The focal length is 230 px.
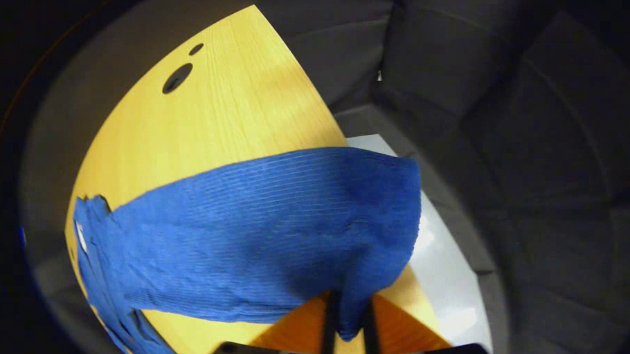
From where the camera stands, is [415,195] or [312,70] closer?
[415,195]

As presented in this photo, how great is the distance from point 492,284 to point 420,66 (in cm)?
86.9

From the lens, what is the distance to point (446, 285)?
659mm

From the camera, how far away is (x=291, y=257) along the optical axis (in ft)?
0.466

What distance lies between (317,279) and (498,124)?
1.756 feet

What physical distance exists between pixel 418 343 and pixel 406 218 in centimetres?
8.8

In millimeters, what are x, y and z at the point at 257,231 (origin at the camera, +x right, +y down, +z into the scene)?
(-43, 44, 152)

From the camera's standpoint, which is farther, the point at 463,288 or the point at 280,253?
the point at 463,288

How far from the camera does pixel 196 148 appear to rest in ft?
0.567

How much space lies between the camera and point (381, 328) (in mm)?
76

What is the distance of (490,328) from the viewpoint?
20.34 inches

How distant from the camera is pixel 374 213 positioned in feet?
0.444

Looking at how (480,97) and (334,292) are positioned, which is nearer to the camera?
(334,292)

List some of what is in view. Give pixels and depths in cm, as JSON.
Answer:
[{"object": "table", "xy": [220, 106], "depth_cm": 17.5}]

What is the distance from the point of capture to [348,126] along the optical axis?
89.7 cm

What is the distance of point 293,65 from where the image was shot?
173mm

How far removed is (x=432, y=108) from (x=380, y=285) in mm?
635

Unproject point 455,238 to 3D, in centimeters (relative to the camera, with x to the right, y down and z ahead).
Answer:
(53.8, 25.3, 69.2)
